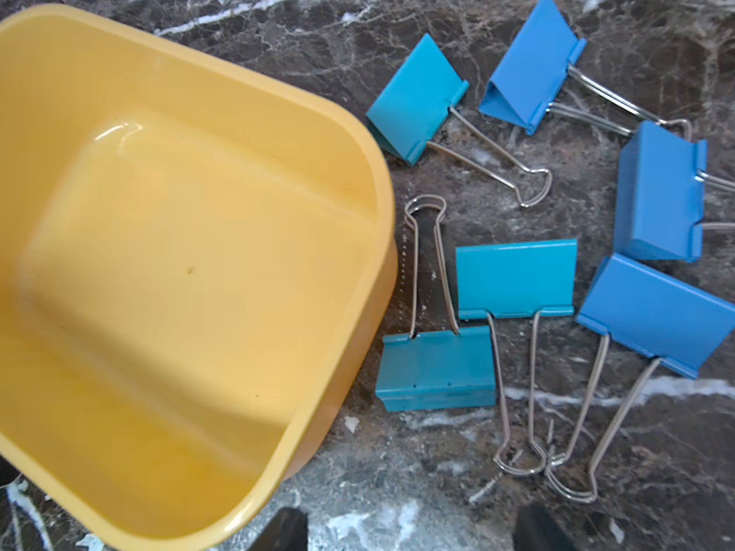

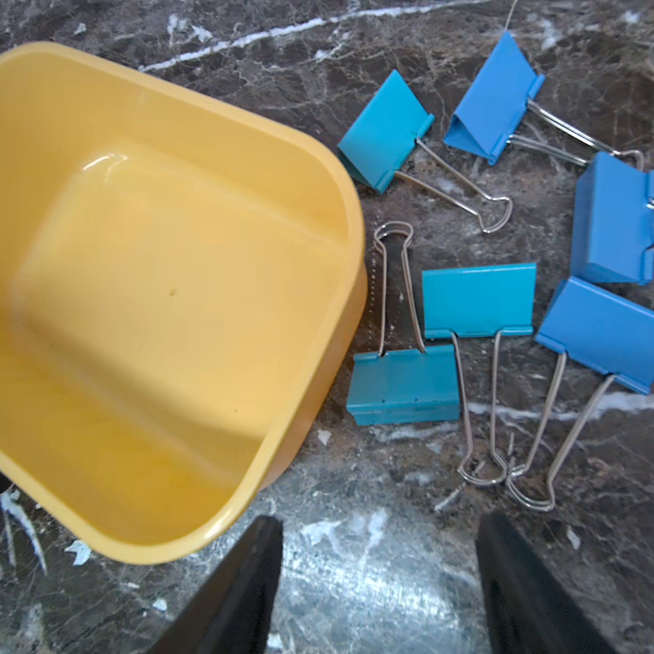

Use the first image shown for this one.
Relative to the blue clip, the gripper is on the left.
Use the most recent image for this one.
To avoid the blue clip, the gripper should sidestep left.
